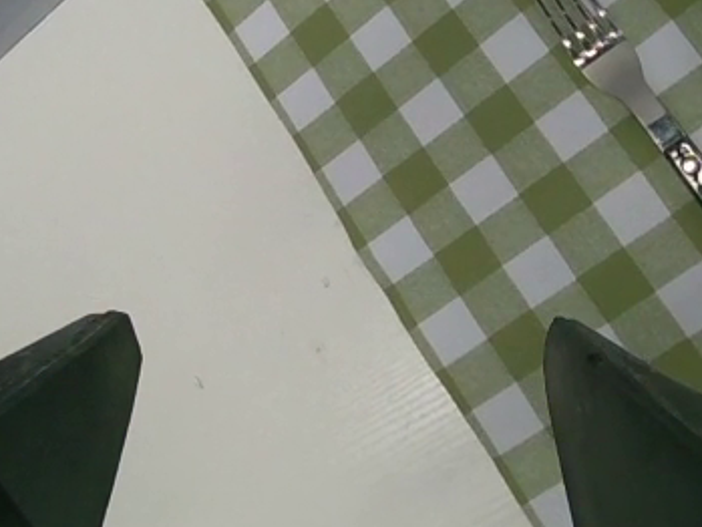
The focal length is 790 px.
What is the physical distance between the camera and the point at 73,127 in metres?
0.468

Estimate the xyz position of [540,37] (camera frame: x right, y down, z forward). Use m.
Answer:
(0.090, -0.107, 0.369)

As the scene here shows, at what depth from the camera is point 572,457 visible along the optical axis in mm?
126

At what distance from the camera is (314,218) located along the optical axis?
16.06 inches

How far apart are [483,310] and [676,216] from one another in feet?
0.316

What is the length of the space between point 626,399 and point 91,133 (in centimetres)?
41.9

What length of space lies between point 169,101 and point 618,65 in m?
0.241

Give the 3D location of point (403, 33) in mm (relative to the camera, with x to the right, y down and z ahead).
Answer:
(26, -116, 394)

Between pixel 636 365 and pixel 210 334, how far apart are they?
0.335 metres

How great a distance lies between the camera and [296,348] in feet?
1.342

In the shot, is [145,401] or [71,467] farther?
[145,401]

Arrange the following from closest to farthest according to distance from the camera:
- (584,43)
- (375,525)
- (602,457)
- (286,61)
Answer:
(602,457) < (584,43) < (375,525) < (286,61)

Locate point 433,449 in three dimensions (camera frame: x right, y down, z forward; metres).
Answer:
(0.040, 0.089, 0.381)

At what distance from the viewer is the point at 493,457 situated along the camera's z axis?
370 mm

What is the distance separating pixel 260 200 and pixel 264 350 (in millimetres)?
80

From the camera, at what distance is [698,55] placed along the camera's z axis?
343mm

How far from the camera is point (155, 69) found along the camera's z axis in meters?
0.448

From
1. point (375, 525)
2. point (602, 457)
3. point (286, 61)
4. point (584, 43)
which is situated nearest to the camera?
point (602, 457)

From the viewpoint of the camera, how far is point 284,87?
417 millimetres

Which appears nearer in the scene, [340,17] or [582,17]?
[582,17]

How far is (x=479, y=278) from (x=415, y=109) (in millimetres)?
90

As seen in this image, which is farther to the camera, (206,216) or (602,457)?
(206,216)

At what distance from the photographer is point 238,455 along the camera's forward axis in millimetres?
418
